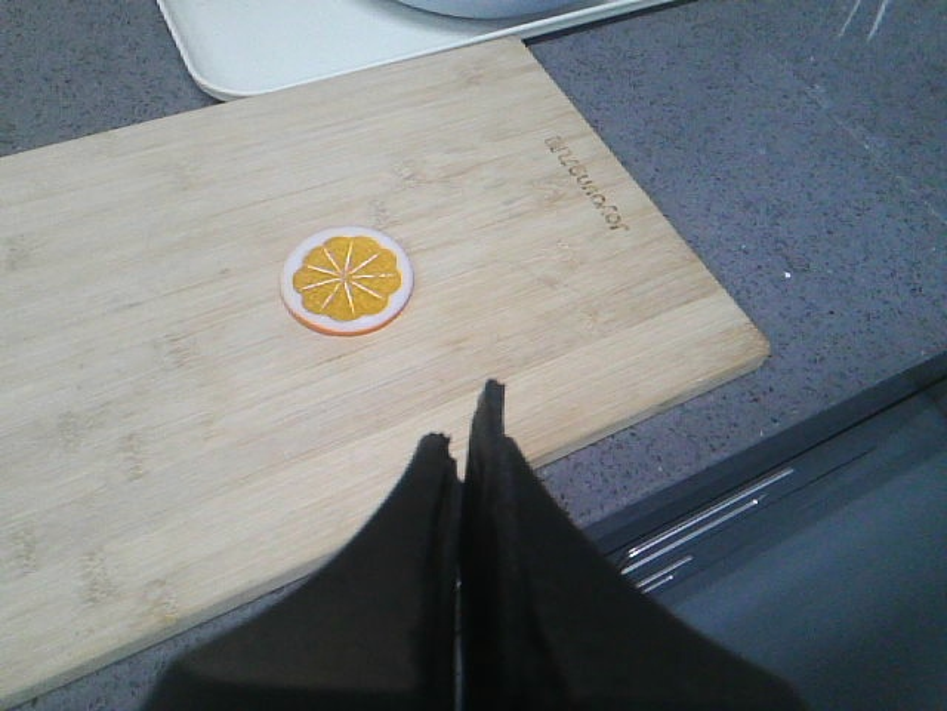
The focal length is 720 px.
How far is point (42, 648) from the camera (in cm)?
23.1
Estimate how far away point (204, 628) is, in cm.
24.6
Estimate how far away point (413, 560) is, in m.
0.080
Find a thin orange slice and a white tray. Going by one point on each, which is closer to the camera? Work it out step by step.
Thin orange slice: pixel (346, 285), depth ≈ 31.4 cm
White tray: pixel (244, 48), depth ≈ 42.2 cm
Compare the depths: 31.4 < 42.2
Closer to the camera: thin orange slice
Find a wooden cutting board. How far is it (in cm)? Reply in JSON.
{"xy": [199, 445], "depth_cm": 27.2}
